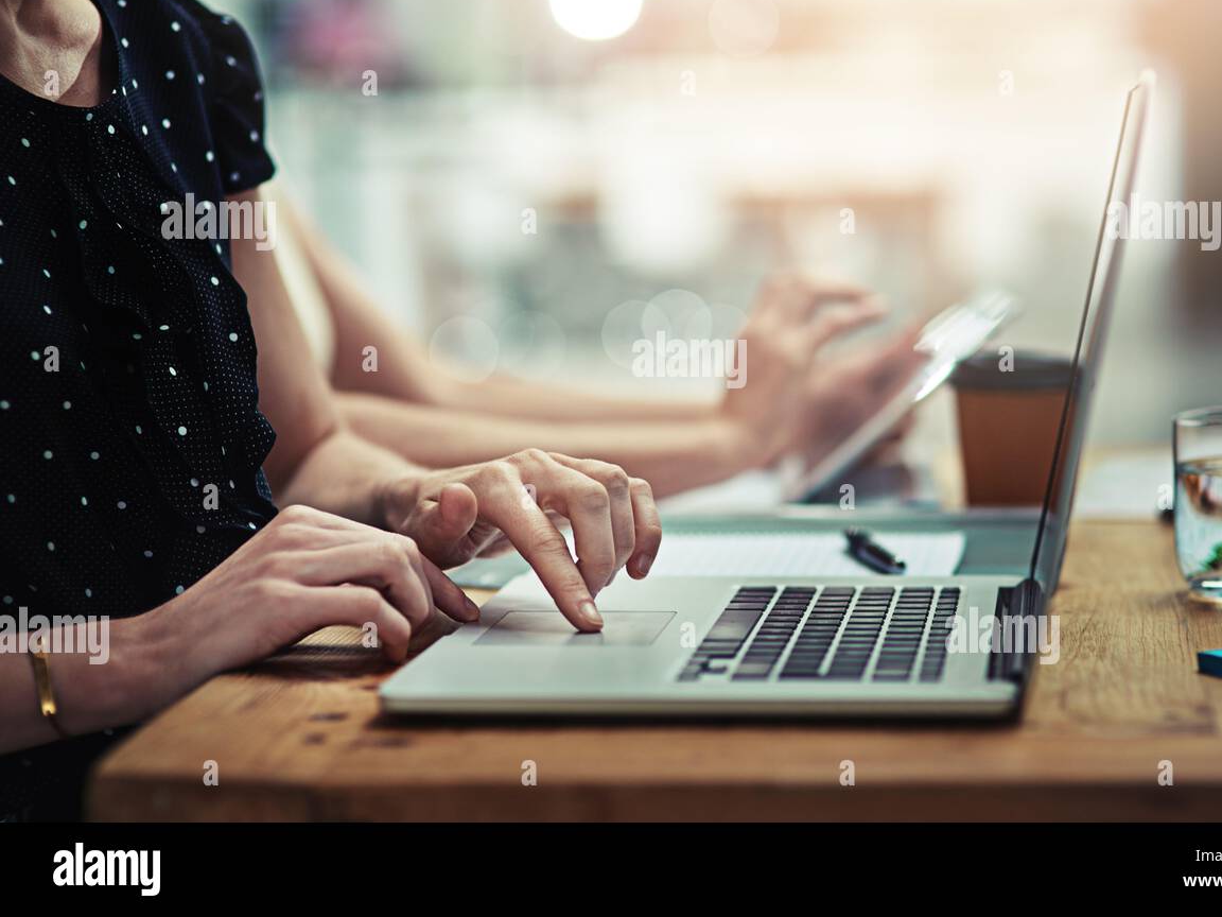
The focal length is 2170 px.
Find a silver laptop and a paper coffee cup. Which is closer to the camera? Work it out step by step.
Silver laptop: pixel (789, 612), depth ≈ 94.0 cm
Paper coffee cup: pixel (1008, 425), depth ≈ 127.2 cm
Comparison: 94.0 < 127.2
Closer: silver laptop
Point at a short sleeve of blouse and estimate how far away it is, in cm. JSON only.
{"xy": [230, 94], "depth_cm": 120.4}
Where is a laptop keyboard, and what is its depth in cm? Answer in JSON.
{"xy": [827, 633], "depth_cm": 90.2}
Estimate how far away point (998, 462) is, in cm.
127.8
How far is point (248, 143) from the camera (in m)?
1.21
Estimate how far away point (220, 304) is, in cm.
111.5
